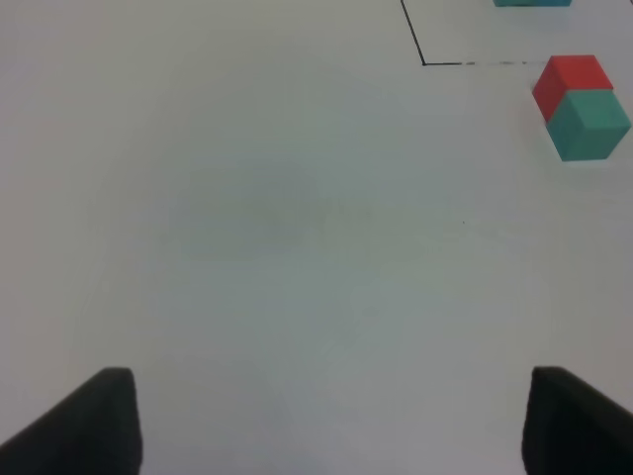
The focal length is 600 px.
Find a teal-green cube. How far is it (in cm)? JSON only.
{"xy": [589, 123], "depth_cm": 45.7}
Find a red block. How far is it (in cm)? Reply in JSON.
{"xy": [568, 73], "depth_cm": 48.3}
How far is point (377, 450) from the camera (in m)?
0.338
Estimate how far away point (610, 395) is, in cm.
37.6
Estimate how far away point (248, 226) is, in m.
0.419
